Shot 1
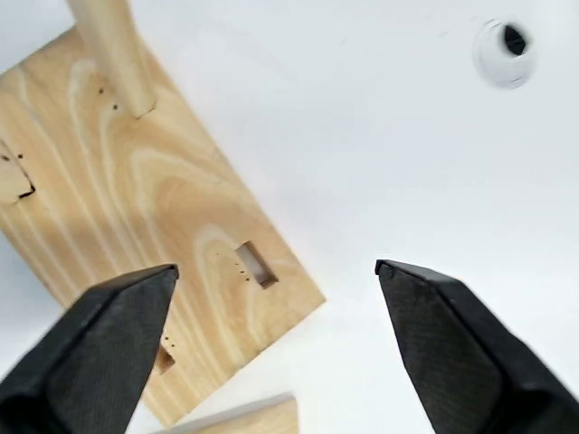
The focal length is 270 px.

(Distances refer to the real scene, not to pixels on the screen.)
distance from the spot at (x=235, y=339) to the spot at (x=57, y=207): 11 centimeters
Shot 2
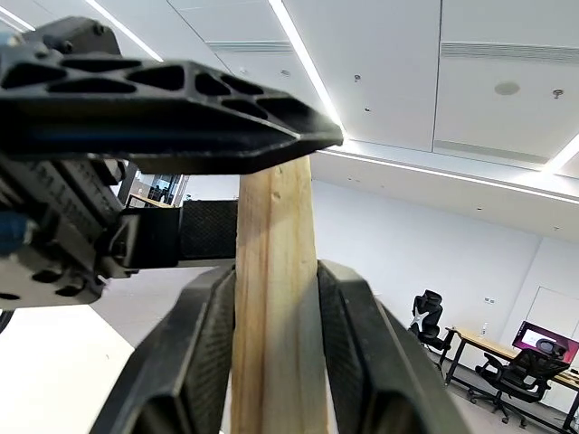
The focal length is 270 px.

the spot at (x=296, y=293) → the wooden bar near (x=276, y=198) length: 3 centimeters
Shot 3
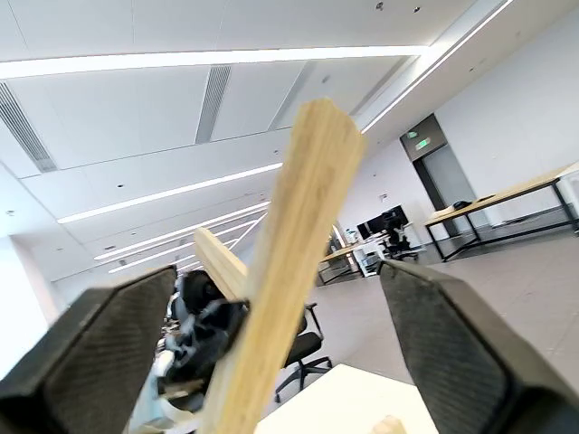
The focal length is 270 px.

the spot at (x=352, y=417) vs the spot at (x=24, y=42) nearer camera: the spot at (x=352, y=417)
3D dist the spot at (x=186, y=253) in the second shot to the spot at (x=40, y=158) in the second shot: 6 centimeters
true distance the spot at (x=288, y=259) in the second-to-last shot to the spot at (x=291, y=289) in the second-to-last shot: 1 centimeter
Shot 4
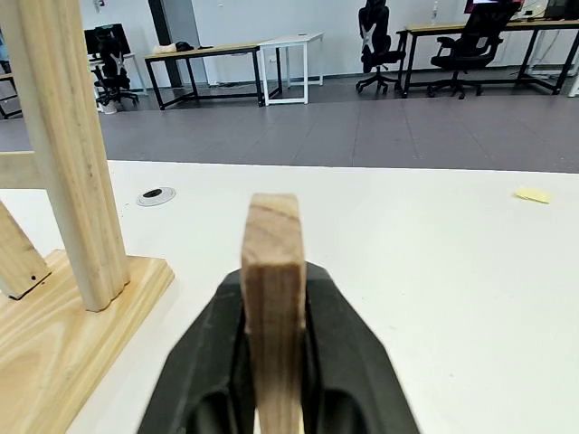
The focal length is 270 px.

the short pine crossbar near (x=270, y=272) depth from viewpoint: 6 centimeters
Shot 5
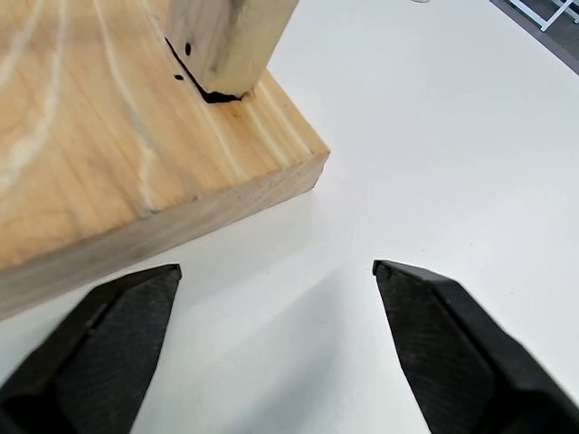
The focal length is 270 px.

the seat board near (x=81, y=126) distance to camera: 9 centimeters
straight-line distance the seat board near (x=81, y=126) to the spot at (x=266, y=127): 7 centimeters
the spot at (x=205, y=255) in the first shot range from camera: 15 centimeters
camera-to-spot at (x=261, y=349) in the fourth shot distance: 7 centimeters
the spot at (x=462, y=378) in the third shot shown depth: 6 centimeters
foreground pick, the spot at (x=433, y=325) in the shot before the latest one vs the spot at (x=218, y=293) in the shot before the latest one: the spot at (x=218, y=293) in the shot before the latest one
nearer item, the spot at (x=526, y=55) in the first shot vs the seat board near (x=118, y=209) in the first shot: the seat board near (x=118, y=209) in the first shot
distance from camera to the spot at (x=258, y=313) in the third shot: 14 centimeters
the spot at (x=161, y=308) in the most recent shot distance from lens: 8 centimeters
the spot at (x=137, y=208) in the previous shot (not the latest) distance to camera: 40 centimeters
